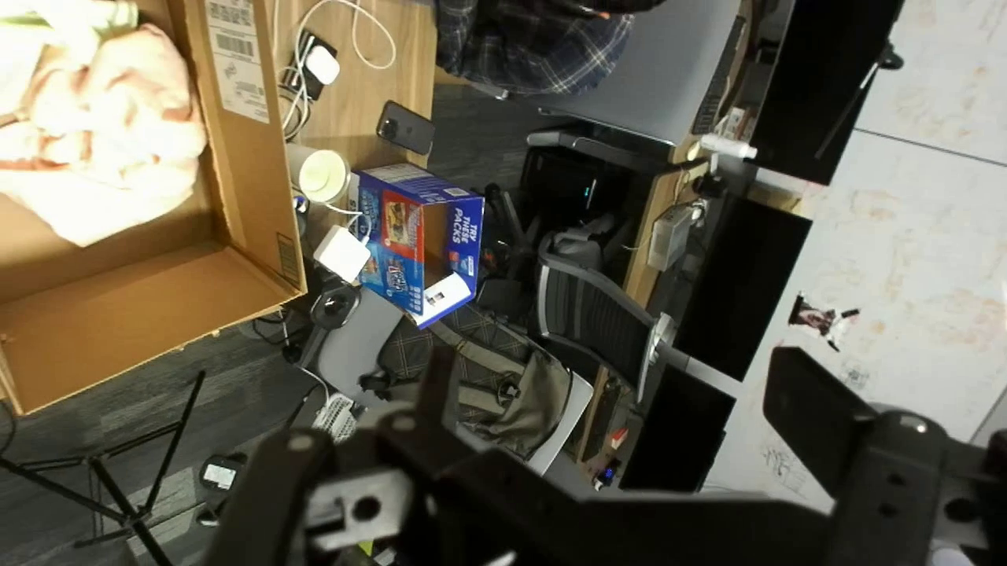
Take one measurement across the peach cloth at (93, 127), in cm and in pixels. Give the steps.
Physical size ≈ 24.1 cm
Edges: (77, 63), (120, 230)
Size in the image = √((120 − 77)² + (230 − 63)²) = 172 px
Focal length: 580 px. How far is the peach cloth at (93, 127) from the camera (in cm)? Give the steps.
Distance = focal length × physical size ÷ size in the image = 580 × 24.1 ÷ 172 = 81.3 cm
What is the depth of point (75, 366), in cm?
68.8
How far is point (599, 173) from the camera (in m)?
2.731
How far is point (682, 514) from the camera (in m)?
0.092
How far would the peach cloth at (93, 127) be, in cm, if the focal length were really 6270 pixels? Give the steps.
Distance = focal length × physical size ÷ size in the image = 6270 × 24.1 ÷ 172 = 878.5 cm
